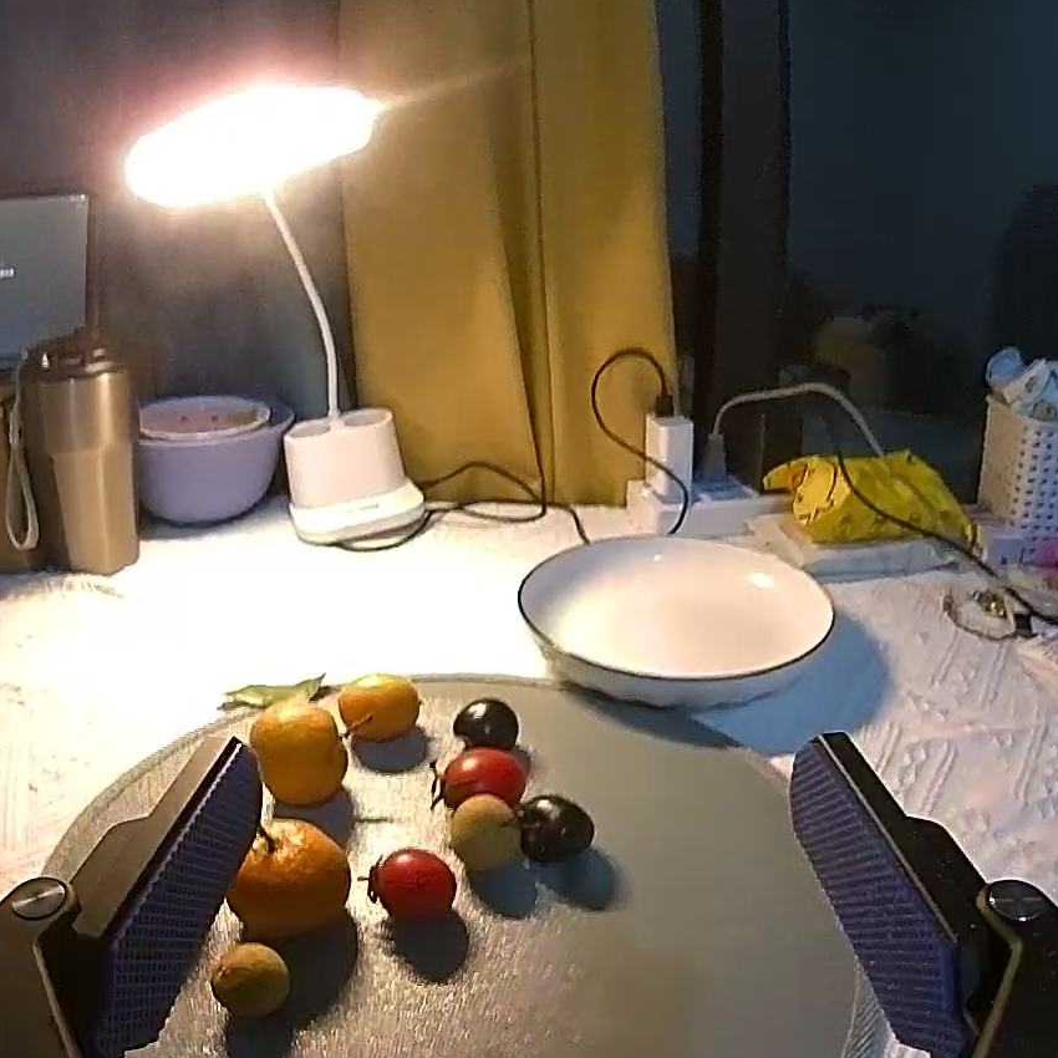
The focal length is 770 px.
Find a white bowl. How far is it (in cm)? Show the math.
Position in the image: (697, 622)
Edges: (523, 615), (830, 630)
Span in pixels = √((830 − 523)² + (630 − 615)²) = 307 px
Real span ≈ 17.2 cm
Distance = focal length × real span ÷ span in pixels = 770 × 17.2 ÷ 307 = 43.1 cm
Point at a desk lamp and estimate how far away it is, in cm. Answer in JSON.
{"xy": [234, 146], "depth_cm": 40.8}
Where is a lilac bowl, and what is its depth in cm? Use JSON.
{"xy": [207, 477], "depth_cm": 55.2}
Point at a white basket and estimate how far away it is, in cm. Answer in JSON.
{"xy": [1049, 472], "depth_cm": 47.4}
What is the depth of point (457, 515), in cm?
63.0
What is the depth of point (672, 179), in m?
0.602
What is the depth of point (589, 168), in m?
0.523
